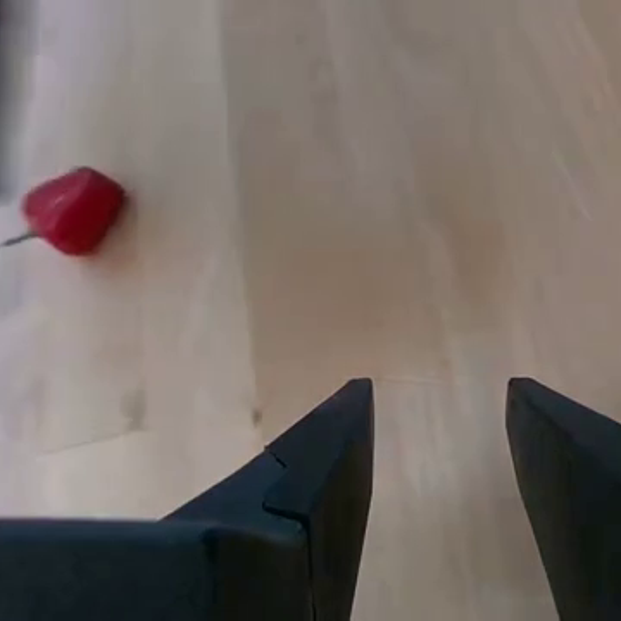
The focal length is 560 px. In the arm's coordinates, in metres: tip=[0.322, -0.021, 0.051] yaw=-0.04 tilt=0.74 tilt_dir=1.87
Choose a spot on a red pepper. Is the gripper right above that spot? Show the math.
Red pepper: pixel (73, 206)
Spot straight below the gripper: (485, 447)
Error right in the picture ≈ -0.152 m
Error up in the picture ≈ 0.095 m
Picture right, in the arm's axes = (cos(yaw), sin(yaw)) = (cos(-0.04), sin(-0.04)) = (0.999, -0.040)
Picture up, in the arm's axes = (-sin(yaw), cos(yaw)) = (0.040, 0.999)
Move = error right × picture right + error up × picture up = -0.152 × (0.999, -0.040) + 0.095 × (0.040, 0.999) = (-0.148, 0.101) m
Target = tip + move = (0.322, -0.021) + (-0.148, 0.101) = (0.174, 0.080) m
Distance to move = √((-0.148)² + 0.101²) = 0.179 m
Lined up (within 0.02 m)? 0.179 ≥ 0.02, so no
